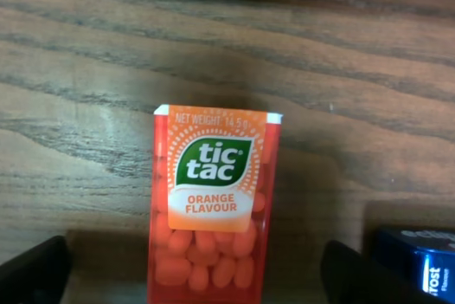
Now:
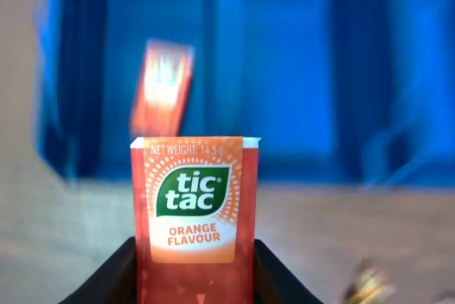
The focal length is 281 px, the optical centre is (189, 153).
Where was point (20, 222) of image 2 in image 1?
out of view
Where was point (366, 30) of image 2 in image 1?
out of view
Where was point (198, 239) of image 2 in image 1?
moved
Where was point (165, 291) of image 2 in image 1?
moved
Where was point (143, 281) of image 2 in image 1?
on the gripper
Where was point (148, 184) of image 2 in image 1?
moved
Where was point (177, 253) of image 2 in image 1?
moved
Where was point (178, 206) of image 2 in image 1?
moved
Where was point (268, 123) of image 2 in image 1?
out of view
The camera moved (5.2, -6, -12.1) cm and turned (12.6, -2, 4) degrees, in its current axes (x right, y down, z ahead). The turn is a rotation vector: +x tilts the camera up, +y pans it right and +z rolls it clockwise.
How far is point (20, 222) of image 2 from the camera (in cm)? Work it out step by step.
Same point in image 1: out of view, so can't triangulate
Depth by eye: about 22.1 cm
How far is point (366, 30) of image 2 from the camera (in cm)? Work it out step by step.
Same point in image 1: out of view, so can't triangulate
Depth by eye: about 18.0 cm
